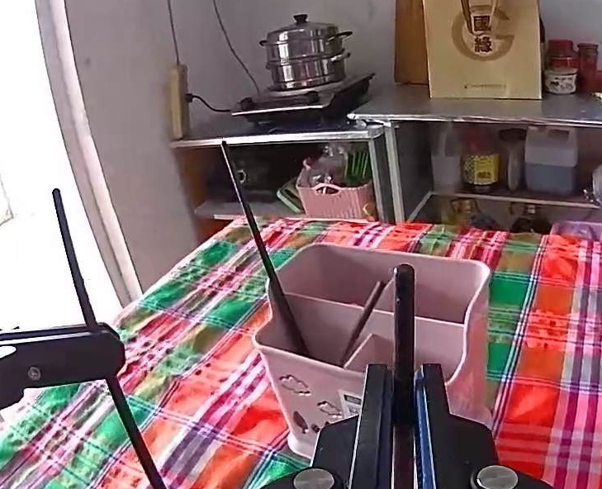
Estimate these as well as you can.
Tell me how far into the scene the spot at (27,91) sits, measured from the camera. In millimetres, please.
1385 millimetres
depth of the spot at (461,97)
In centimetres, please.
131.4 centimetres
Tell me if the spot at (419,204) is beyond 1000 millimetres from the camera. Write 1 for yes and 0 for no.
1
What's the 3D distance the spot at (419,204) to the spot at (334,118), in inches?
14.7 inches
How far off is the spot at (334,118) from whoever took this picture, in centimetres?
139.9 centimetres
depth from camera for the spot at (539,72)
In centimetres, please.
118.4 centimetres
